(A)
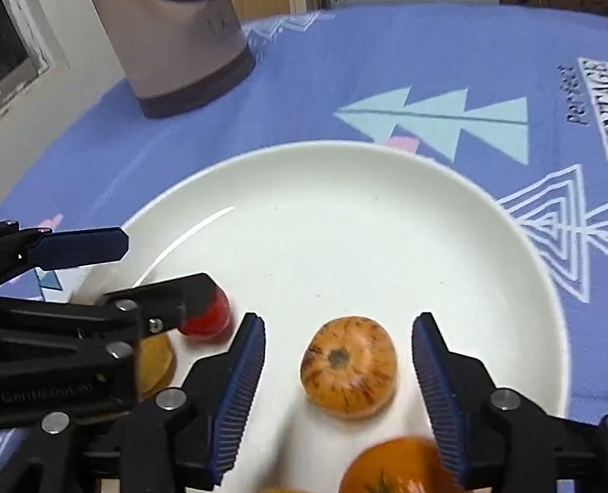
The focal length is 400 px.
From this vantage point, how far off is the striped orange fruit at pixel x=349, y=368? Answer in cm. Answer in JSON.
{"value_cm": 14.5}
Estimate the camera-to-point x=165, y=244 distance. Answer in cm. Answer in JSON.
{"value_cm": 24.7}
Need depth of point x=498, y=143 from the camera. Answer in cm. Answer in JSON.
{"value_cm": 25.4}
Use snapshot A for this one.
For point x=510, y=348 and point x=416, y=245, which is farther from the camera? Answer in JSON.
{"value": "point x=416, y=245"}
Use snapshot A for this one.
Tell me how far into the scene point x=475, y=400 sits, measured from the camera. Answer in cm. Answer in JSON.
{"value_cm": 7.8}
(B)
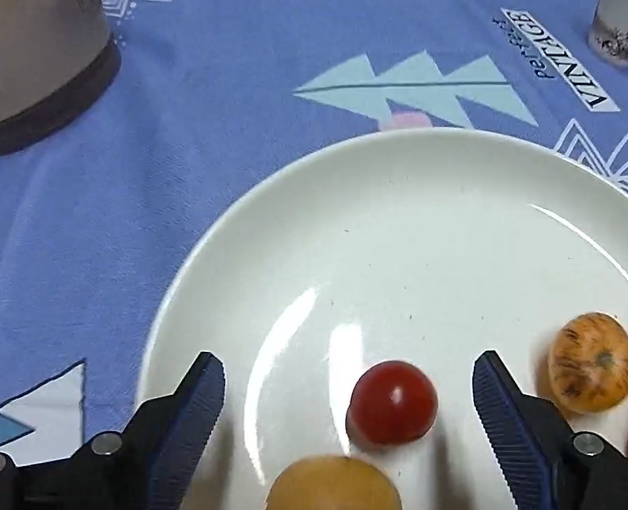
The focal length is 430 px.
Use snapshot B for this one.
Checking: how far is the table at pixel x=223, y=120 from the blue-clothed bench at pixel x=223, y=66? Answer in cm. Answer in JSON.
{"value_cm": 6.8}
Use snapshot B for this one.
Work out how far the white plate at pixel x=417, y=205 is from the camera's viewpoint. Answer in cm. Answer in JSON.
{"value_cm": 20.0}
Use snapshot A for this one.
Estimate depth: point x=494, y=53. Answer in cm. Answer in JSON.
{"value_cm": 33.4}
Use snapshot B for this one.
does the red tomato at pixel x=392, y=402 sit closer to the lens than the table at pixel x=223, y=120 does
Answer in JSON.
{"value": true}
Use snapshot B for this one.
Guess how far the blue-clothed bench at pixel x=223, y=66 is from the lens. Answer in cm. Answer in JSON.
{"value_cm": 29.9}
